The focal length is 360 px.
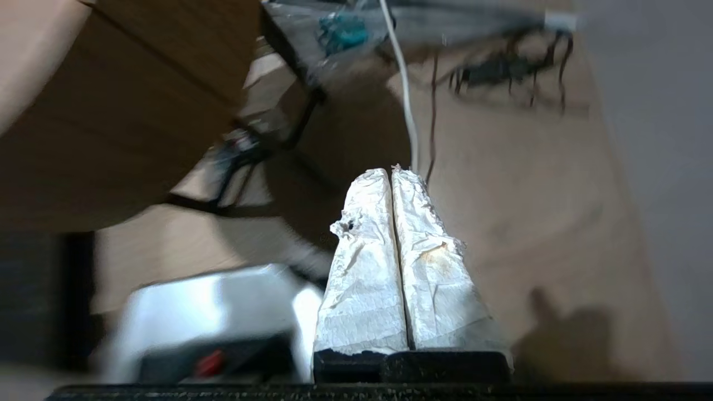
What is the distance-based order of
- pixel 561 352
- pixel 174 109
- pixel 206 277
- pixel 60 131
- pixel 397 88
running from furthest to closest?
1. pixel 397 88
2. pixel 561 352
3. pixel 206 277
4. pixel 174 109
5. pixel 60 131

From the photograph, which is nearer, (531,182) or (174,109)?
(174,109)

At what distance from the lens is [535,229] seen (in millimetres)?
671

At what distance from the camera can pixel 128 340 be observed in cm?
55.2

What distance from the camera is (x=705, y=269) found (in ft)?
1.552

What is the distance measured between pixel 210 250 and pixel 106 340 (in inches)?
13.95

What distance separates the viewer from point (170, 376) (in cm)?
52.6

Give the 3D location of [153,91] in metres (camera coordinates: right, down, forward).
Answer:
(-0.151, -0.083, 0.266)

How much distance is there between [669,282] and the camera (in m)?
0.573

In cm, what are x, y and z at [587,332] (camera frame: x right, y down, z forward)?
(41.5, 23.2, 63.4)

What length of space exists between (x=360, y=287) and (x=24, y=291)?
37.38 inches

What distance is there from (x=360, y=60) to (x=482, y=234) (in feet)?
1.520

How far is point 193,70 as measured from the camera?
0.288m

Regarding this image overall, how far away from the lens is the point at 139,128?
0.274 meters

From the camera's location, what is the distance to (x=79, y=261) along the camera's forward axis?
867 millimetres

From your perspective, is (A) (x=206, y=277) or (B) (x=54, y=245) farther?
(B) (x=54, y=245)

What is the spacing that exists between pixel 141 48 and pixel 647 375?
832 millimetres

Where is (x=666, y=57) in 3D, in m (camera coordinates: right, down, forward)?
(0.398, -0.186, 0.453)

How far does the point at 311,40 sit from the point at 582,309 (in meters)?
0.699

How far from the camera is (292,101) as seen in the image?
2.752ft

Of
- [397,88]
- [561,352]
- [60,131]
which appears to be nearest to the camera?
[60,131]

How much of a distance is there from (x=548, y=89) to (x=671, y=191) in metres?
0.286

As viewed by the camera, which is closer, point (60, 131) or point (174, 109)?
point (60, 131)
